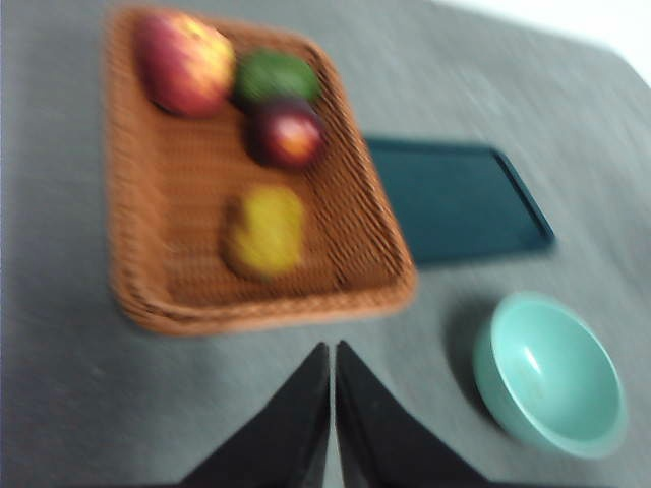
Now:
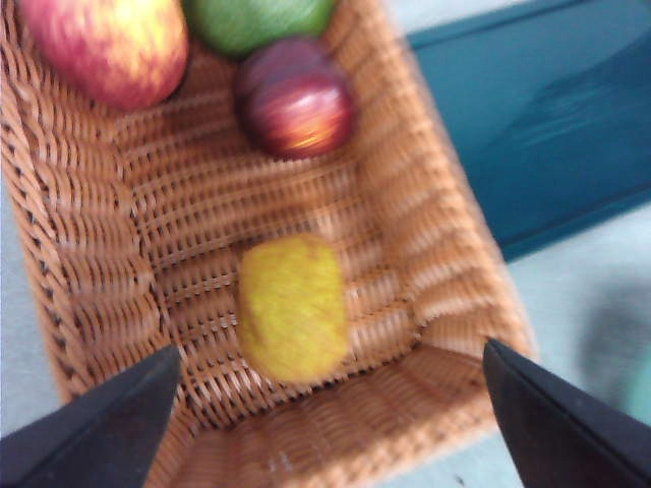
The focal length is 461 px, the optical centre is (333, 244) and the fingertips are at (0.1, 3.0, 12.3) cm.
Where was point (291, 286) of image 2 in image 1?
[277, 204]
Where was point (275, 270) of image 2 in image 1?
[266, 194]
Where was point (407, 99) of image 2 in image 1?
[355, 143]
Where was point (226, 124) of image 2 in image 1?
[234, 145]
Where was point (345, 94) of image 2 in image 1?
[319, 128]
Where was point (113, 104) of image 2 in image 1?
[171, 106]
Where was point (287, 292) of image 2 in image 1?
[274, 206]
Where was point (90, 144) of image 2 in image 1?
[150, 123]
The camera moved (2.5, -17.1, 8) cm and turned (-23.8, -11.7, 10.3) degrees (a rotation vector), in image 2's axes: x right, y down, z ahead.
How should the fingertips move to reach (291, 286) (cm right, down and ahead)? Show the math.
Match in image 1: (277, 204)
Lens distortion: small
With the camera's turn undone = (277, 204) rotated by (23.8, 11.7, -10.3) degrees = (345, -4)
Disparity in y = -4 - 286 = -290 px
Pixels from centre = -4 - 244 = -248 px
Depth = (focal length × move down - pixels from centre × move ahead) / disparity = (461 × (-17.1) - (-248) × 8) / (-290) = (-7883.1 - (-1984)) / (-290) = -5899.1 / (-290) = 20.3 cm
Right of the camera = (x - centre x) × depth / focal length = (291 - 333) × 20.3 / 461 = -1.8 cm
Down from the camera = (y - centre y) × depth / focal length = (286 - 244) × 20.3 / 461 = 1.8 cm
From the fingertips = (right, down, depth) - fingertips = (-1.8, 1.8, 20.3) - (0.1, 3.0, 12.3) = (-1.9, -1.2, 8.0) cm
Between the fingers? no
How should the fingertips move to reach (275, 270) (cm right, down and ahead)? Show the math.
Match in image 1: (266, 194)
Lens distortion: small
With the camera's turn undone = (266, 194) rotated by (23.8, 11.7, -10.3) degrees = (331, -13)
Disparity in y = -13 - 270 = -283 px
Pixels from centre = -13 - 244 = -257 px
Depth = (focal length × move down - pixels from centre × move ahead) / disparity = (461 × (-17.1) - (-257) × 8) / (-283) = (-7883.1 - (-2056)) / (-283) = -5827.1 / (-283) = 20.6 cm
Right of the camera = (x - centre x) × depth / focal length = (275 - 333) × 20.6 / 461 = -2.6 cm
Down from the camera = (y - centre y) × depth / focal length = (270 - 244) × 20.6 / 461 = 1.2 cm
From the fingertips = (right, down, depth) - fingertips = (-2.6, 1.2, 20.6) - (0.1, 3.0, 12.3) = (-2.7, -1.8, 8.3) cm
Between the fingers? no
